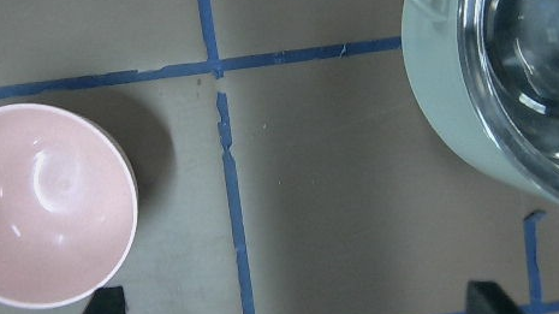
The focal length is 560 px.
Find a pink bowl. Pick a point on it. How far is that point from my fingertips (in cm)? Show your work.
Where the fingertips would meet: at (291, 298), depth ~ 16.0 cm
Pink bowl: at (33, 205), depth ~ 46.4 cm
Ahead = object depth - fingertip depth = 46.4 - 16.0 = 30.4 cm
Right of the fingertips ~ -19.3 cm
Down from the fingertips ~ 3.2 cm
Distance = sqrt(ahead**2 + right**2 + down**2) = sqrt(30.4**2 + (-19.3)**2 + 3.2**2) = 36.2 cm
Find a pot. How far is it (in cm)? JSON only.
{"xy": [516, 28], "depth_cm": 41.5}
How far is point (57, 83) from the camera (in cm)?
47.1
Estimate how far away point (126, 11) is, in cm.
46.2
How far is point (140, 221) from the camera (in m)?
0.485
